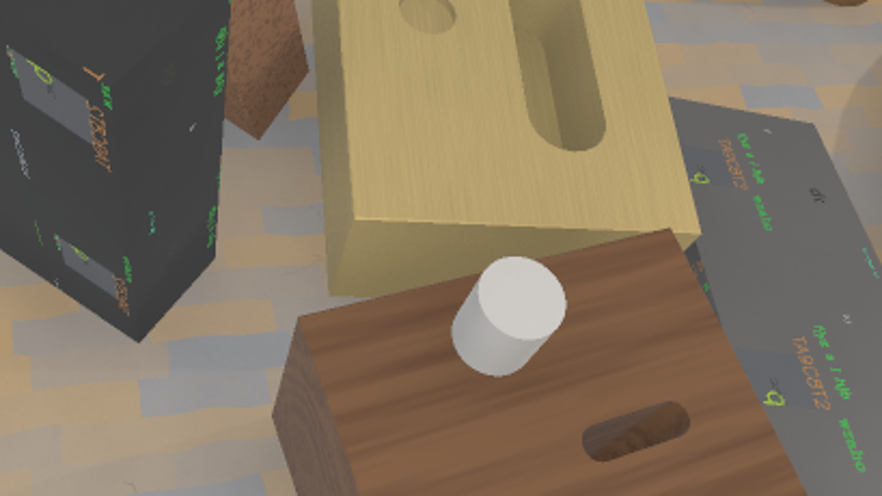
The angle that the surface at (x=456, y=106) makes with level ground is 0 degrees.
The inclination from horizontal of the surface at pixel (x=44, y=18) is 0 degrees.
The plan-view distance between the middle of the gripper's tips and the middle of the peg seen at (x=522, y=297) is 8.5 centimeters.
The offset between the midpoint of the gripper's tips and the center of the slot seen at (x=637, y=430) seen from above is 8.6 centimeters.
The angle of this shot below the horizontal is 57 degrees.
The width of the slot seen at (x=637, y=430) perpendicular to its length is 0.9 centimeters.
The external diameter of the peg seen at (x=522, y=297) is 2.1 centimeters.
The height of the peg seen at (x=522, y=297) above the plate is 2.2 centimeters.
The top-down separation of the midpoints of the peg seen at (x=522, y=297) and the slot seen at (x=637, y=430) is 4.2 centimeters.
